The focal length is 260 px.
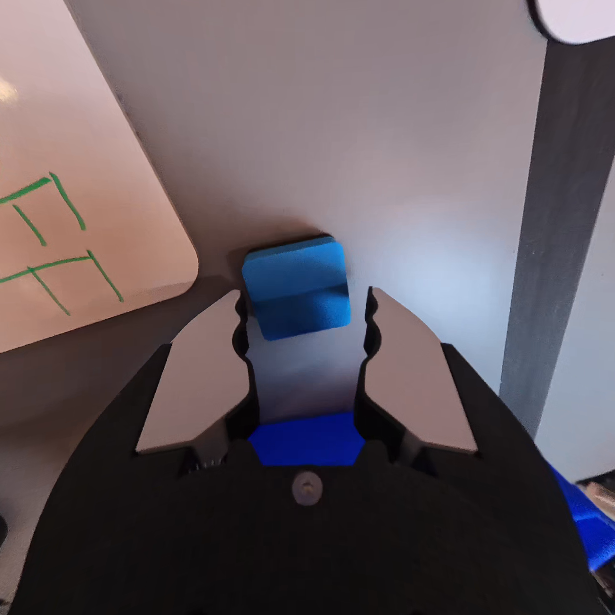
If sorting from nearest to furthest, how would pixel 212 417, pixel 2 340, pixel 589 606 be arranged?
pixel 589 606 < pixel 212 417 < pixel 2 340

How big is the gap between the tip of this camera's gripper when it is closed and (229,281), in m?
0.04

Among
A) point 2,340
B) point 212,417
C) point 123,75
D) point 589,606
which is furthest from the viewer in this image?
point 2,340

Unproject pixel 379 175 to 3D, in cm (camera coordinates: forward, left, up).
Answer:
(12.9, -3.6, 6.6)

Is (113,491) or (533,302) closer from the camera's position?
(113,491)

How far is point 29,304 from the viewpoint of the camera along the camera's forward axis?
0.14 meters

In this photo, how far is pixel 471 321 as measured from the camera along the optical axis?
18.3cm

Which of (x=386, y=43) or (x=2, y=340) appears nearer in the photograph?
(x=386, y=43)

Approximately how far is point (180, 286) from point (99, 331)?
58 millimetres

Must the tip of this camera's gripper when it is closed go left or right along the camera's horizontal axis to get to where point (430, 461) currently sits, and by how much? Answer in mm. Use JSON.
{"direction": "right", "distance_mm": 28}

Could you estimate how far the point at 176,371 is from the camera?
80 mm

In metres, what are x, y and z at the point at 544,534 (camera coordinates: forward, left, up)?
(0.047, -0.043, -0.041)

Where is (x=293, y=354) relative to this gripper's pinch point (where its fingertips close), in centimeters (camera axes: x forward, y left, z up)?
(3.3, 0.9, -4.0)

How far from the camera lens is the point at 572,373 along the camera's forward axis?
22.6 centimetres

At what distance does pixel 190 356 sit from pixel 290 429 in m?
0.14

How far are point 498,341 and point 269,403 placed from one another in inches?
7.11

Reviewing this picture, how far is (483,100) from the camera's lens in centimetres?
11.9

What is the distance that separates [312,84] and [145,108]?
0.227 feet

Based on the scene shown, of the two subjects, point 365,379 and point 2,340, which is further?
point 2,340

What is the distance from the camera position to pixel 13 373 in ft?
0.51

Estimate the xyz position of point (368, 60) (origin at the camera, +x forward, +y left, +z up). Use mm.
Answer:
(107, -25, 102)

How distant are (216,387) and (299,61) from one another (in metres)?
0.13

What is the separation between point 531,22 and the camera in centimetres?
10.7

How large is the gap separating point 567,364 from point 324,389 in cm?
20.9

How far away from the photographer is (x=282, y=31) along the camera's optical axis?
0.10 meters

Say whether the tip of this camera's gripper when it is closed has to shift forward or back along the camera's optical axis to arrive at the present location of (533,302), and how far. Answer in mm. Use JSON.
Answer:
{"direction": "forward", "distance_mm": 37}

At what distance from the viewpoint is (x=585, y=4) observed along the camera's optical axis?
0.342ft
